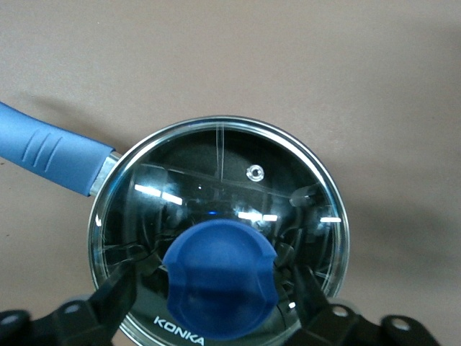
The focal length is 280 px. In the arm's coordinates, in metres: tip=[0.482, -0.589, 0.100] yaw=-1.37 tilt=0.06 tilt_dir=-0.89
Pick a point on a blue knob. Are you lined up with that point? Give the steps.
Blue knob: at (220, 280)
Spot straight below the gripper: (215, 281)
Offset right in the picture ≈ 0.003 m
Offset up in the picture ≈ 0.014 m
Picture right, in the arm's axes = (cos(yaw), sin(yaw)) = (cos(-1.37), sin(-1.37)) = (0.199, -0.980)
Picture up, in the arm's axes = (-sin(yaw), cos(yaw)) = (0.980, 0.199)
Move = offset right * picture right + offset up * picture up = 0.003 * (0.199, -0.980) + 0.014 * (0.980, 0.199) = (0.014, 0.000) m
New position = tip + move = (0.482, -0.589) + (0.014, 0.000) = (0.496, -0.589) m
Length of the move = sqrt(0.014^2 + 0.000^2) = 0.014 m
Lined up (within 0.02 m)? 0.014 < 0.02, so yes
